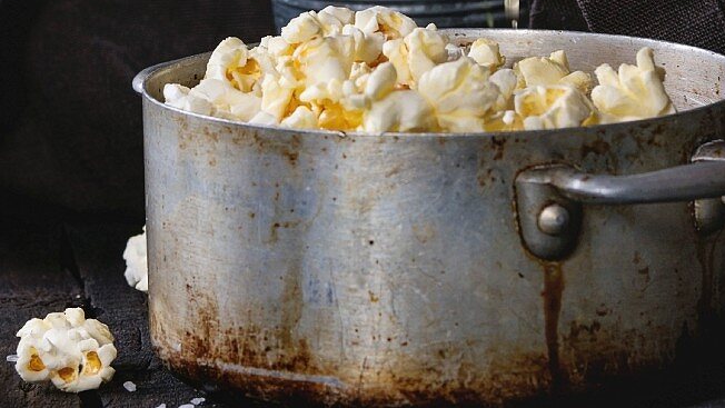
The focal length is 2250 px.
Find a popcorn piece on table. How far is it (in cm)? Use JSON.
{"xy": [66, 350], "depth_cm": 66.0}
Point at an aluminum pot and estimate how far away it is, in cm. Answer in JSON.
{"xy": [453, 246], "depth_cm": 59.4}
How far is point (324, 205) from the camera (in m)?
0.599
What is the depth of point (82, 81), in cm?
86.8
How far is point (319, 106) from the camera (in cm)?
62.6
